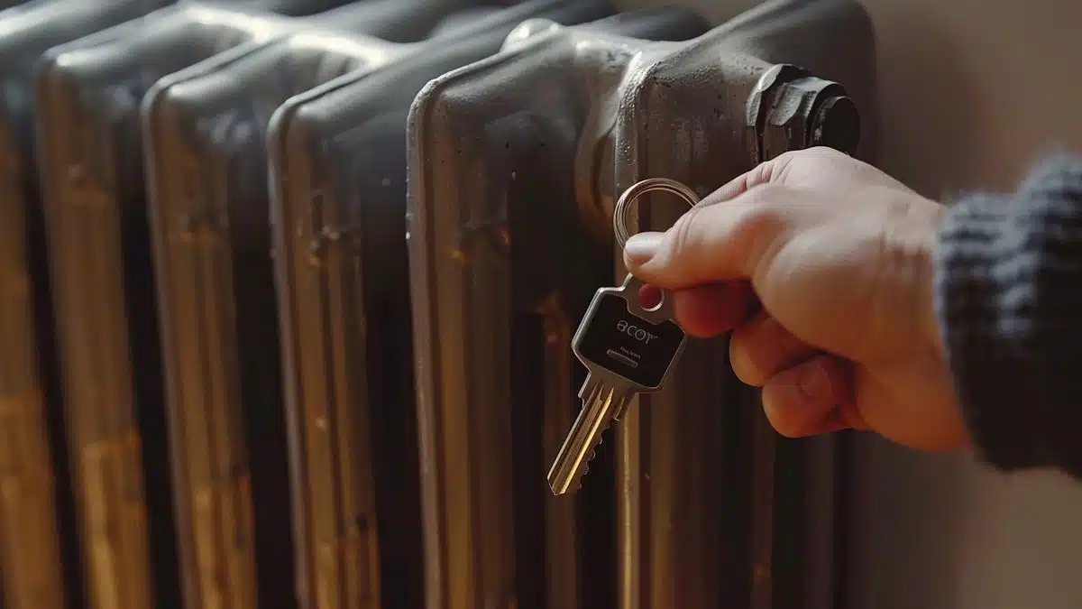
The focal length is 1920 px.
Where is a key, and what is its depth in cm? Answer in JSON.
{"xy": [613, 368], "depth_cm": 53.8}
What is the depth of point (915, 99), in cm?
69.3
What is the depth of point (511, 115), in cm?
61.7
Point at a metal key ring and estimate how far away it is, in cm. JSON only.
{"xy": [640, 192], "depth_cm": 55.5}
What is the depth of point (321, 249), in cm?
65.3
